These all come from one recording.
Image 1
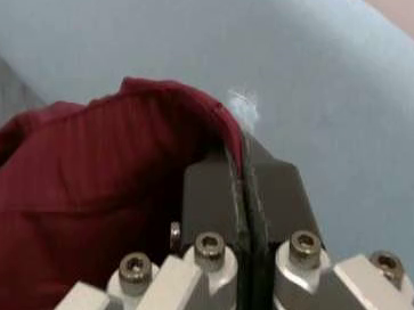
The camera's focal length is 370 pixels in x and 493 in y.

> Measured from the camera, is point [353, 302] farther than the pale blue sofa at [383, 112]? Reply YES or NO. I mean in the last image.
NO
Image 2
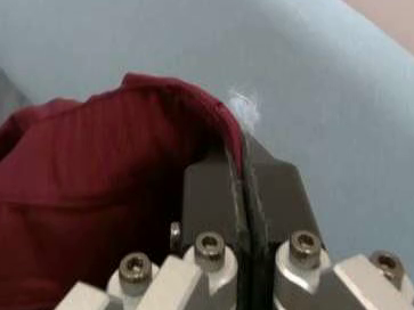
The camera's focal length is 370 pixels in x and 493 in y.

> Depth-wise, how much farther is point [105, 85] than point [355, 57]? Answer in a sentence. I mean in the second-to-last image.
The depth of point [105, 85] exceeds that of point [355, 57] by 0.160 m.
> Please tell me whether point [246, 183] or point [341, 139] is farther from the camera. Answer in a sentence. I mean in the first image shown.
Of point [246, 183] and point [341, 139], the more remote from the camera is point [341, 139].
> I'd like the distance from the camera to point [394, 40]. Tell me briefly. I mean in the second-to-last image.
Measured from the camera, point [394, 40] is 0.500 m away.
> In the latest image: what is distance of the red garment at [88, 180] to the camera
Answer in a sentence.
From the lens, the red garment at [88, 180] is about 0.148 m away.
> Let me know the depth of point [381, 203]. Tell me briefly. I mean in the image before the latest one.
Along the camera's viewing axis, point [381, 203] is 0.514 m out.
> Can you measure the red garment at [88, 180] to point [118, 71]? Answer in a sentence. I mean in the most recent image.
As the crow flies, the red garment at [88, 180] to point [118, 71] is 0.508 m.
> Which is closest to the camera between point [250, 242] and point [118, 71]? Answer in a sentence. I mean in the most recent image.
For point [250, 242] versus point [118, 71], closer to the camera is point [250, 242].
